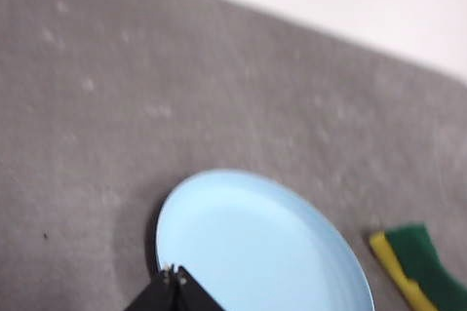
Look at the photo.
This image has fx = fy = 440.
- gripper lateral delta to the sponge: right 25 cm
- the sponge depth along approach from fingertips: 27 cm
